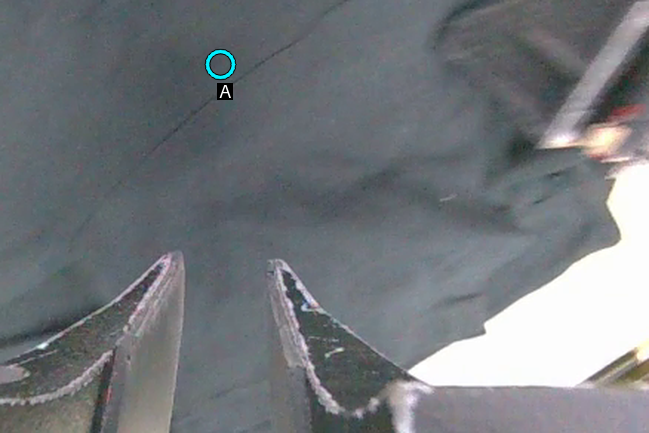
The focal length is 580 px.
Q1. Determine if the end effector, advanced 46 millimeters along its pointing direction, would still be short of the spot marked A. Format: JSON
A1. {"estimate": true}

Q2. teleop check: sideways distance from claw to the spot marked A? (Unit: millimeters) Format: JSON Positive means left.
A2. {"left_mm": 6}

